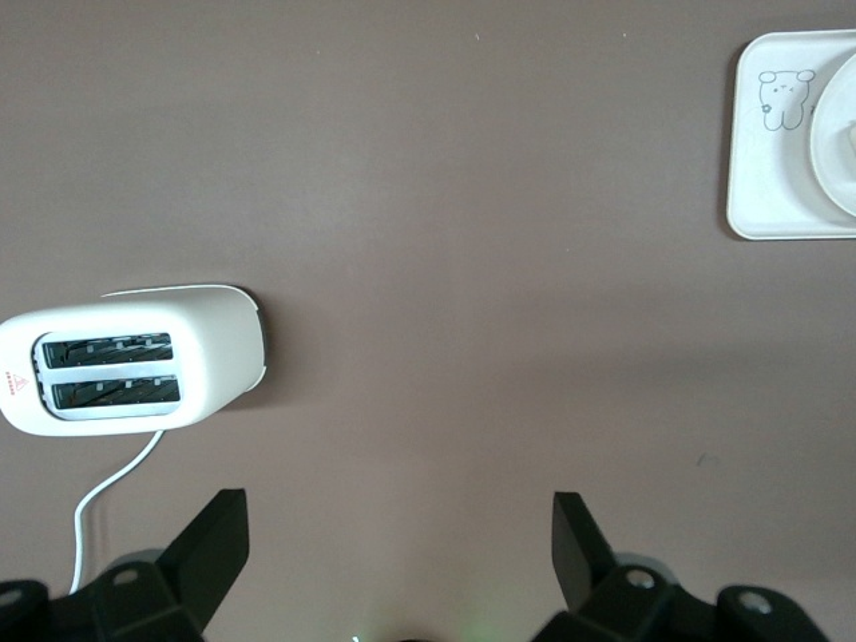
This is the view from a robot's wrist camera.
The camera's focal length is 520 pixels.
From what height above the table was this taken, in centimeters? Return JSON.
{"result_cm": 62.6}
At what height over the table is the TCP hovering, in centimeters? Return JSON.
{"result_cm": 47.4}
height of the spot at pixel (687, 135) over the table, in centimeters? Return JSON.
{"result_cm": 0.0}
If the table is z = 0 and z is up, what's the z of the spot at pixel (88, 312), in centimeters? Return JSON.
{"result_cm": 15.1}
